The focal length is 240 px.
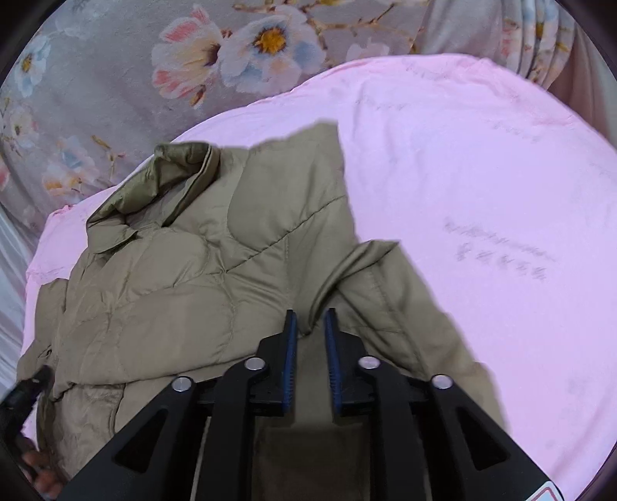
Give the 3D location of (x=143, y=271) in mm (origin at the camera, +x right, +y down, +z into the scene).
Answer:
(-146, 11, 172)

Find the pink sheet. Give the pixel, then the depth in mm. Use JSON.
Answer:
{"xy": [481, 192], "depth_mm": 153}

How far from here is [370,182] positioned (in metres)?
0.196

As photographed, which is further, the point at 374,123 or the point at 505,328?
the point at 374,123

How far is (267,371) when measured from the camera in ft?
0.236

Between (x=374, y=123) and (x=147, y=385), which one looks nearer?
(x=147, y=385)

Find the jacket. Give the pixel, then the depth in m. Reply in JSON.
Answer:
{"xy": [173, 278], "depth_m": 0.157}

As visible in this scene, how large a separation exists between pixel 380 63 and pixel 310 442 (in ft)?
1.963

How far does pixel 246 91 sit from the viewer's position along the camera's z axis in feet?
1.367

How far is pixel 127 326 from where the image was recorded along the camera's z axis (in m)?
0.135

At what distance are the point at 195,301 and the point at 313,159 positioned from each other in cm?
12.8

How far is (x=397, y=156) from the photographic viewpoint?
0.209m

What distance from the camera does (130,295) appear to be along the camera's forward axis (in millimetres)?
158

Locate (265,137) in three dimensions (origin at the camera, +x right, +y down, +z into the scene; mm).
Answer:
(-64, -177, 310)

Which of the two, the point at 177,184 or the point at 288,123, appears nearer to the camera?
the point at 177,184

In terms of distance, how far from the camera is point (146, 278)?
0.537 feet

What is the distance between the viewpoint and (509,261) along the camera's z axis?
0.375ft

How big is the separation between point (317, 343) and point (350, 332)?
17 mm

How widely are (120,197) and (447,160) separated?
0.411 meters
